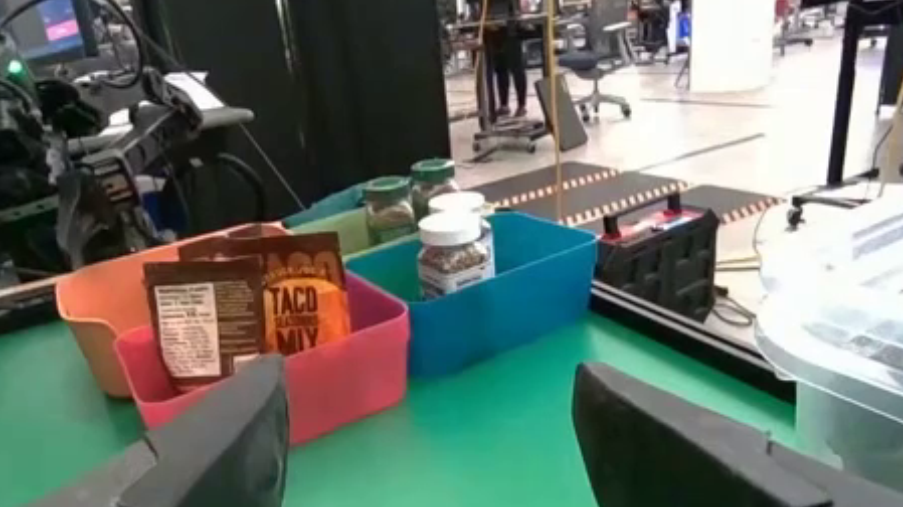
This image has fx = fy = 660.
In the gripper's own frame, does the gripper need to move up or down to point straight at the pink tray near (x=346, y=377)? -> Shift down.
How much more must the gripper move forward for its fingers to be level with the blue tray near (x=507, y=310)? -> Approx. 35.4 cm.
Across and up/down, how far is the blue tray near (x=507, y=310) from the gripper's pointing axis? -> The gripper should go 8.7 cm right and 14.2 cm down.
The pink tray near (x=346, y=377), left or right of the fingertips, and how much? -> Close to 3.1 cm left.
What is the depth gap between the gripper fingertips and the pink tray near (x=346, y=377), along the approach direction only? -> Still 27.9 cm.
